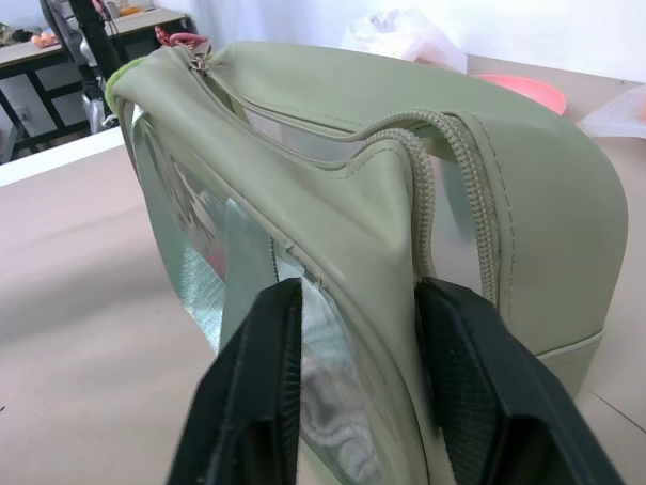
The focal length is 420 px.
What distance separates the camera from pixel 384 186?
0.088 metres

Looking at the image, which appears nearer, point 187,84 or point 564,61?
point 187,84

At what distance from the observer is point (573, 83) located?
0.499 metres

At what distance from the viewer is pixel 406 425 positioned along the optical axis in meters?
0.079

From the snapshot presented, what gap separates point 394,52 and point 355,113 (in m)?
0.524

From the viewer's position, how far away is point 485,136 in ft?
0.288

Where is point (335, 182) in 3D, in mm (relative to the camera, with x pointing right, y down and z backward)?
(3, -14, -98)

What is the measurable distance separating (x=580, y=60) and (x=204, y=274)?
549mm

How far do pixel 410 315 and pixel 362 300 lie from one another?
0.012 m

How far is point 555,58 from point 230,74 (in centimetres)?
52.5

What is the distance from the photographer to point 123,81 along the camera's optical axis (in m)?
0.180

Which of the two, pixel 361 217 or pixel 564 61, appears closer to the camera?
pixel 361 217

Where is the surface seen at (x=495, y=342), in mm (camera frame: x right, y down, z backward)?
(27, 16, -66)

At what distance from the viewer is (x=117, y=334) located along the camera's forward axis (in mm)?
286

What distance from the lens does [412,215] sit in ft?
0.292

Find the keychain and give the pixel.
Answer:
(184,40)

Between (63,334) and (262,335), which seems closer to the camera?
(262,335)

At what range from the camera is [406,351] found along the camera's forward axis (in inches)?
3.08
